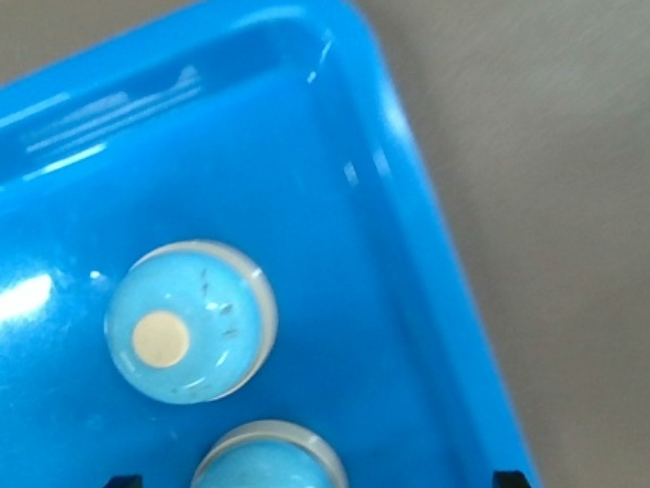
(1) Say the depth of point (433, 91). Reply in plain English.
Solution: Approximately 9.3 in.
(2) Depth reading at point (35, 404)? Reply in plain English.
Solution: Roughly 10.3 in.
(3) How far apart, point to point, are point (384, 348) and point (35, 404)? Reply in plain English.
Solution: approx 6.1 in
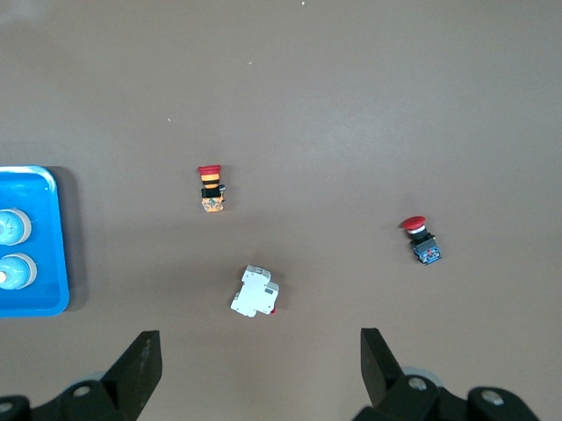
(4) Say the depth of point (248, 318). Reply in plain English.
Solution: Approximately 24.4 in.
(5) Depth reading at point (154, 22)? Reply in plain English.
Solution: Roughly 21.9 in.
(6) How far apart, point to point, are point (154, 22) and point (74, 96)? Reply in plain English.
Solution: approx 7.3 in
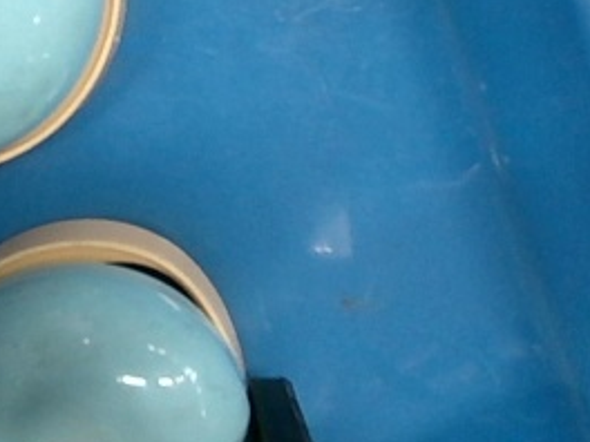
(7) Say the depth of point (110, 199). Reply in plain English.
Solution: Approximately 6.3 in.
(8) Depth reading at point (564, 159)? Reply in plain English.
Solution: Roughly 5.9 in.
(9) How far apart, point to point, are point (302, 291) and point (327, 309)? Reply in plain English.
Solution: approx 0.2 in
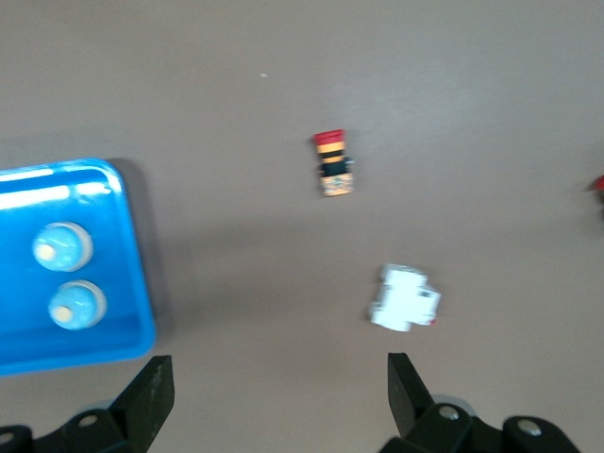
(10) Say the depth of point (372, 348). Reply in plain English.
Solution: Approximately 19.9 in.
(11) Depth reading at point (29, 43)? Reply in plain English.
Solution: Roughly 17.6 in.
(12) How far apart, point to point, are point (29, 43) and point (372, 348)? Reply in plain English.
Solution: approx 23.2 in
